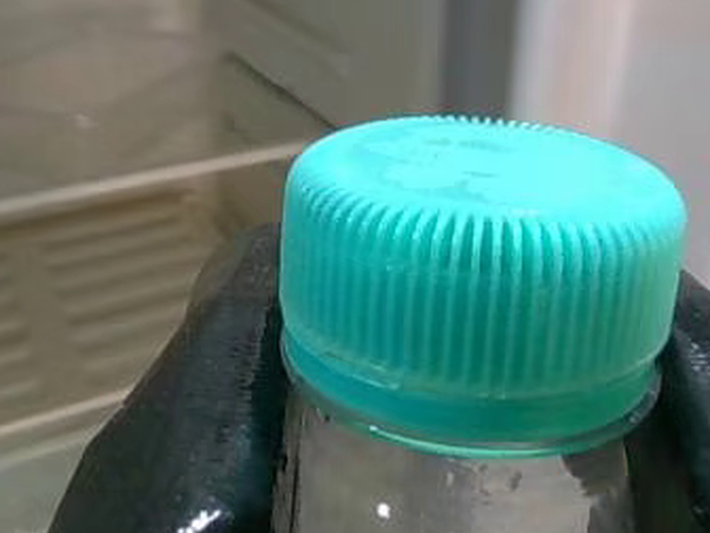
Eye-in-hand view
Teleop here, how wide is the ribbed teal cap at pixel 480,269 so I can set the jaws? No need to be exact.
Around 3 cm across.
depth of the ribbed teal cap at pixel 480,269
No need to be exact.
Around 6 cm.
